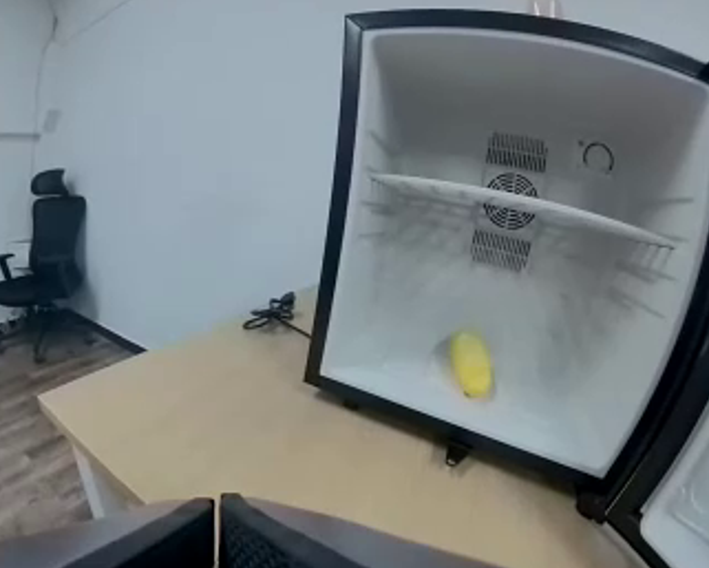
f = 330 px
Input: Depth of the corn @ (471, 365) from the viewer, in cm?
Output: 45.8 cm
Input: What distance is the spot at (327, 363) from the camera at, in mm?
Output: 442 mm
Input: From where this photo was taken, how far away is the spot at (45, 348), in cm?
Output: 147.5 cm
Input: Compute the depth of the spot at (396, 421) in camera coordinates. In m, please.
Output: 0.457 m
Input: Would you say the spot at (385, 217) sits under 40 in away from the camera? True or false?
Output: true
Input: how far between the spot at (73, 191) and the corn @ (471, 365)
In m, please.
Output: 2.347 m
